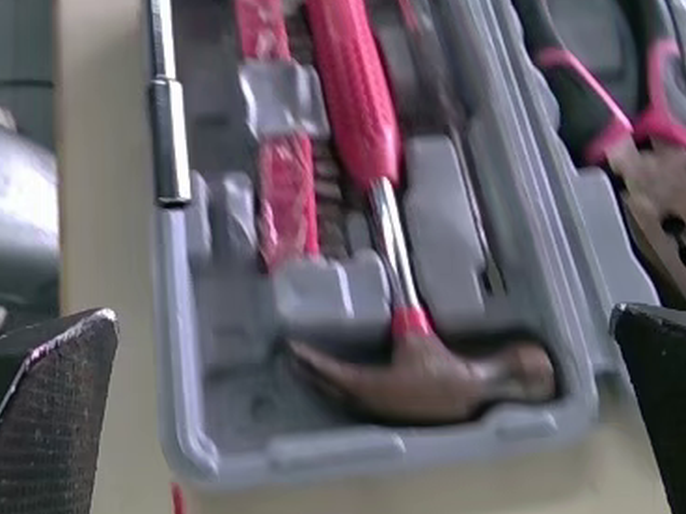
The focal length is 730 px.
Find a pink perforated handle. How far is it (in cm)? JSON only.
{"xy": [362, 114], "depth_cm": 24.1}
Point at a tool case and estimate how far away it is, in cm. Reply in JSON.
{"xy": [246, 423], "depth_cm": 20.5}
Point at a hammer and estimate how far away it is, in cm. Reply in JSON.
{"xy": [433, 386], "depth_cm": 20.3}
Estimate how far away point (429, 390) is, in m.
0.203
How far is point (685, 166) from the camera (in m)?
0.236
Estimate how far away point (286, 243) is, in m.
0.222
